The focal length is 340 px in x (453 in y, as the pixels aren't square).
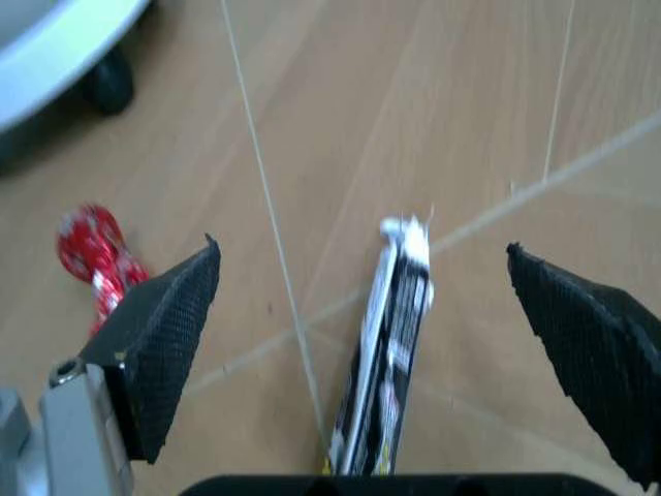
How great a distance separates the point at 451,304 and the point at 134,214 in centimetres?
32.7

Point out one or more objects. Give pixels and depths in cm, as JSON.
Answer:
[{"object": "wrapper", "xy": [387, 351], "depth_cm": 21.3}]

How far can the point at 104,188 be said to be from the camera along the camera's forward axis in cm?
39.4

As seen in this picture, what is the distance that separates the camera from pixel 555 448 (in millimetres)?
181

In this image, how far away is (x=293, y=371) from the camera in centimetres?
23.8

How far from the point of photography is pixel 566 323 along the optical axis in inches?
3.71

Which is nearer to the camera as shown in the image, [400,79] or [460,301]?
[460,301]

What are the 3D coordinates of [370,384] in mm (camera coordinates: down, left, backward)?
(61, -25, -204)

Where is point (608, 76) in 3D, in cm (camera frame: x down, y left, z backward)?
(-10.8, -23.1, -27.5)

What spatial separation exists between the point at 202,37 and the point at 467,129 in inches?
15.72

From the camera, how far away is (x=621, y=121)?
25.5 cm

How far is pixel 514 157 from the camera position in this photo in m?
0.265

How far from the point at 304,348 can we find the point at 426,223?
4.64 inches

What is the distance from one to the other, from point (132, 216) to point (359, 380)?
0.955 ft

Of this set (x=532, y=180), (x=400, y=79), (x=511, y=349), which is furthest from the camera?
(x=400, y=79)

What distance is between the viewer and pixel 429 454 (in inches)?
7.68

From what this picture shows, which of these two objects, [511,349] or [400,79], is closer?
[511,349]

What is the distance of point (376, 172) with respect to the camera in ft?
0.970
